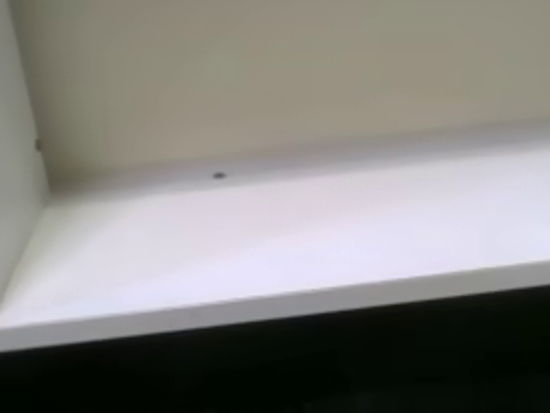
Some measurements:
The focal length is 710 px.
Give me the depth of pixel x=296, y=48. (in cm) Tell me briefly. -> 47 cm.
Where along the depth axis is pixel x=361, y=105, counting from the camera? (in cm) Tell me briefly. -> Maybe 49 cm.
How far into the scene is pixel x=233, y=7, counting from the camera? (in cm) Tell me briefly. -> About 45 cm from the camera.
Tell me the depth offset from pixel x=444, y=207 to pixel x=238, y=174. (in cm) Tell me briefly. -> 7 cm, approximately.
